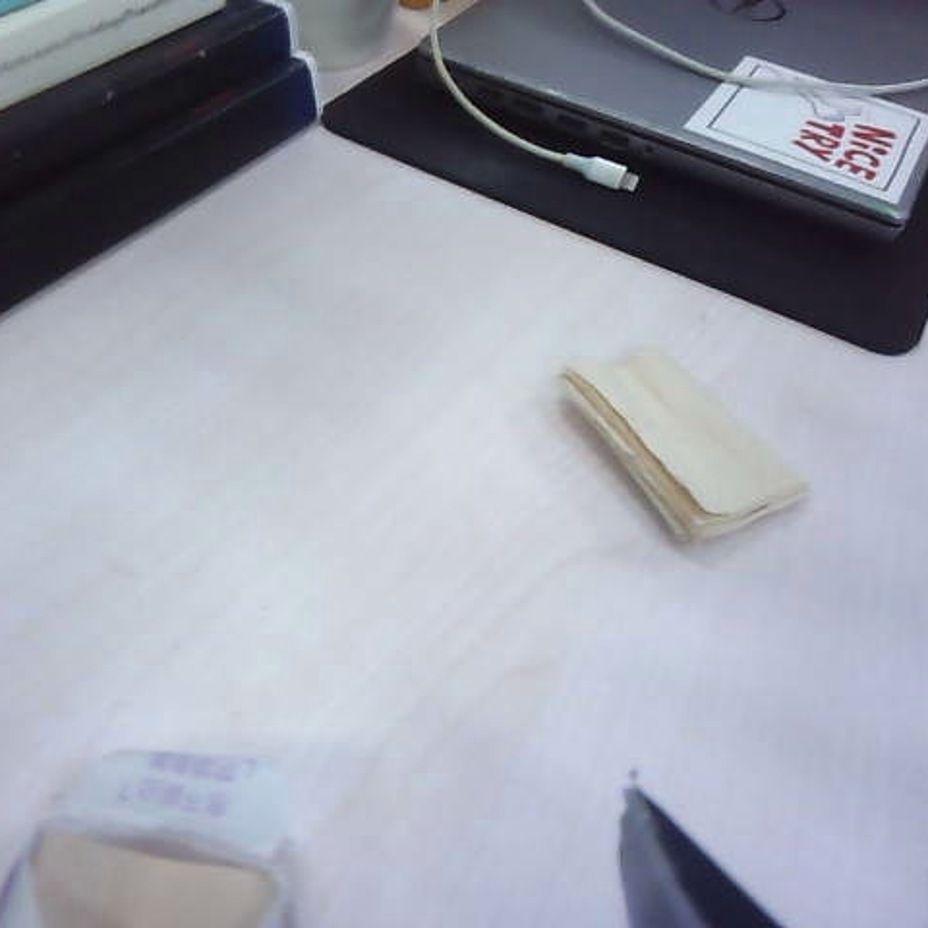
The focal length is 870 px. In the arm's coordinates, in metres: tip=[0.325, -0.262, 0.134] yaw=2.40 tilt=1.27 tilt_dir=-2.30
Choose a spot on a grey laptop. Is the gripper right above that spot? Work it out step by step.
Grey laptop: pixel (640, 80)
Going straight down, the gripper lands: below the image
Offset right in the image ≈ 0.128 m
Offset up in the image ≈ 0.374 m
Image right, in the arm's axes = (cos(yaw), sin(yaw)) = (cos(2.40), sin(2.40)) = (-0.737, 0.675)
Image up, in the arm's axes = (-sin(yaw), cos(yaw)) = (-0.675, -0.737)
Move = offset right × image right + offset up × image up = 0.128 × (-0.737, 0.675) + 0.374 × (-0.675, -0.737) = (-0.347, -0.189) m
New position = tip + move = (0.325, -0.262) + (-0.347, -0.189) = (-0.022, -0.451) m
Distance to move = √((-0.347)² + (-0.189)²) = 0.395 m
Lined up (within 0.02 m)? 0.395 ≥ 0.02, so no
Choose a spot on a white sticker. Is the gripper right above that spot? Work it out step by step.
White sticker: pixel (809, 130)
Going straight down, the gripper lands: below the image
Offset right in the image ≈ 0.195 m
Offset up in the image ≈ 0.338 m
Image right, in the arm's axes = (cos(yaw), sin(yaw)) = (cos(2.40), sin(2.40)) = (-0.737, 0.675)
Image up, in the arm's axes = (-sin(yaw), cos(yaw)) = (-0.675, -0.737)
Move = offset right × image right + offset up × image up = 0.195 × (-0.737, 0.675) + 0.338 × (-0.675, -0.737) = (-0.372, -0.117) m
New position = tip + move = (0.325, -0.262) + (-0.372, -0.117) = (-0.047, -0.379) m
Distance to move = √((-0.372)² + (-0.117)²) = 0.390 m
Lined up (within 0.02 m)? 0.390 ≥ 0.02, so no
